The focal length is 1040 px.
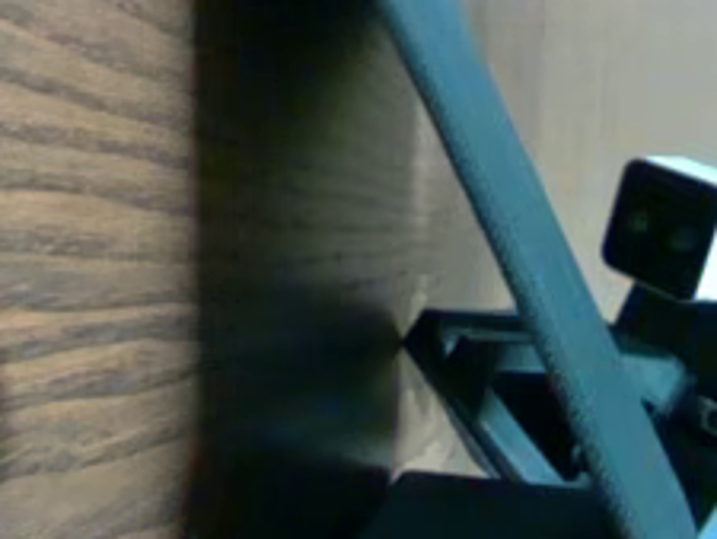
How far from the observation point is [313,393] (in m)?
0.24

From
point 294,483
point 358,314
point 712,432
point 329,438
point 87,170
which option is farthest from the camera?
point 712,432

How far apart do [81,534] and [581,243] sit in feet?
2.98

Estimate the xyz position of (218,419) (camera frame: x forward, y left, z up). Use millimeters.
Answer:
(176, 24, -25)

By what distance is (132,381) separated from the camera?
14.1 centimetres

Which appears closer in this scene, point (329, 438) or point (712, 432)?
point (329, 438)

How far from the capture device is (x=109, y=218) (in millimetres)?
131

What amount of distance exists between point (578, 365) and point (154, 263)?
0.189 ft

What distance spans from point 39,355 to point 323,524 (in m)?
0.15

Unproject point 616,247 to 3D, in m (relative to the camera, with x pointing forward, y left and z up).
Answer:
(0.396, -0.089, 0.008)

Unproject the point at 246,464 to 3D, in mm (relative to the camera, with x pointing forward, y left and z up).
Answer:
(193, 21, -36)

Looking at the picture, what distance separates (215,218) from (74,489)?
5.8 cm

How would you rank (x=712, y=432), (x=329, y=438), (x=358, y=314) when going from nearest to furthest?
(x=329, y=438)
(x=358, y=314)
(x=712, y=432)

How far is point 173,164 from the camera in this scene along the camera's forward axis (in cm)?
15.0

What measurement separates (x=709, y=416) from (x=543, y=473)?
0.06 meters

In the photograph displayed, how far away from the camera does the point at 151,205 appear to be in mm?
143

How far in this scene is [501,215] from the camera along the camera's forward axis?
0.431ft

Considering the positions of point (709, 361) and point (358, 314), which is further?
point (709, 361)

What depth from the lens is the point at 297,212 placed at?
21.7 cm

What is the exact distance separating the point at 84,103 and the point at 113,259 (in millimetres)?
22

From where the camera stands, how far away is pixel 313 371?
237 millimetres

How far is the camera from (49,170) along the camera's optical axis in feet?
0.38
